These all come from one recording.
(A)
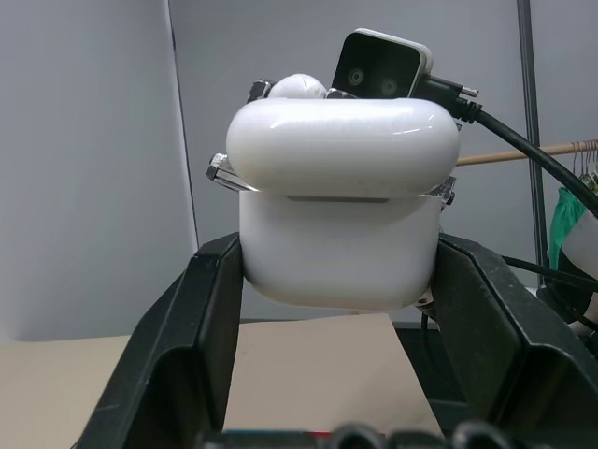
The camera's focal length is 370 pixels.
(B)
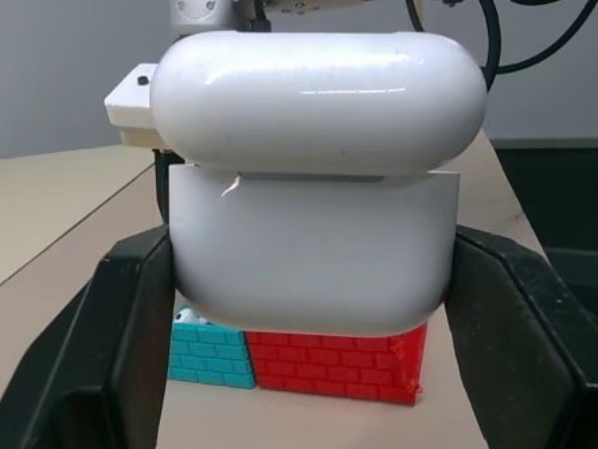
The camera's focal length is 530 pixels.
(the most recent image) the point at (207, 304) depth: 0.092 m.
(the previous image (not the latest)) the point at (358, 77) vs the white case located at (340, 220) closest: The white case located at (340, 220).
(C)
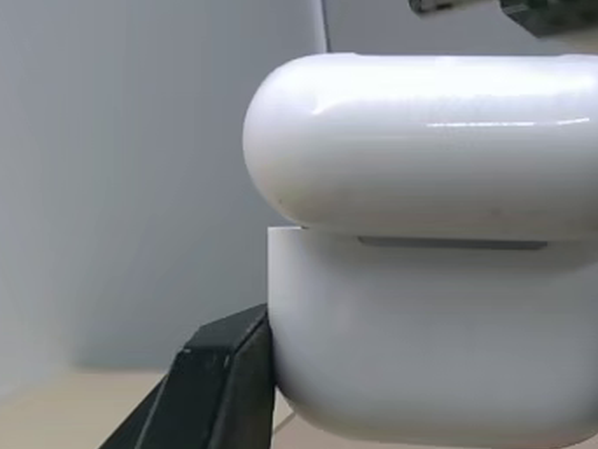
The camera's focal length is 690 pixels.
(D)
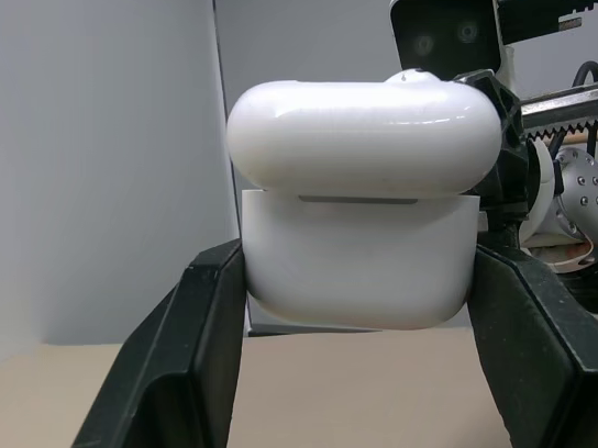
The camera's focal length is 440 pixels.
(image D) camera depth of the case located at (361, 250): 0.088 m.
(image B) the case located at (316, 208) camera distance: 0.088 m.
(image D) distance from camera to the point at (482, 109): 0.072 m.
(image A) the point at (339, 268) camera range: 0.089 m.
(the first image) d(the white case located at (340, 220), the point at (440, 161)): 0.026 m.
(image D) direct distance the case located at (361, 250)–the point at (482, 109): 0.035 m.
